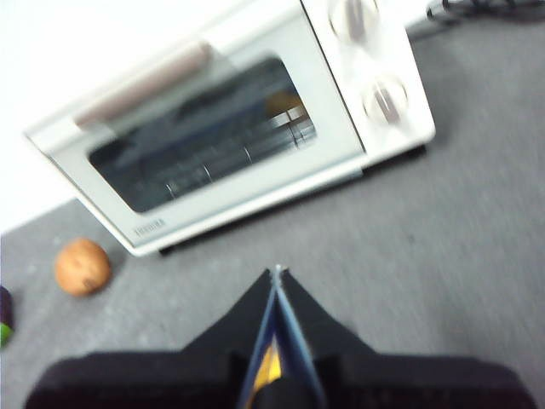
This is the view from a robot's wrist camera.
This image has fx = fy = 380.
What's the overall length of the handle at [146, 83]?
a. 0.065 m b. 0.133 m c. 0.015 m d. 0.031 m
b
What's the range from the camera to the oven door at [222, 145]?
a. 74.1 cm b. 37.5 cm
b
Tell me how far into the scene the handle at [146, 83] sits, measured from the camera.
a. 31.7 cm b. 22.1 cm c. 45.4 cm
a
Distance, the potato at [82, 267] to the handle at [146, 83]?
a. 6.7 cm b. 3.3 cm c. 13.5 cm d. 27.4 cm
d
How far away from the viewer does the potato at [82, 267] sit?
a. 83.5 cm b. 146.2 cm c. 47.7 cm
c
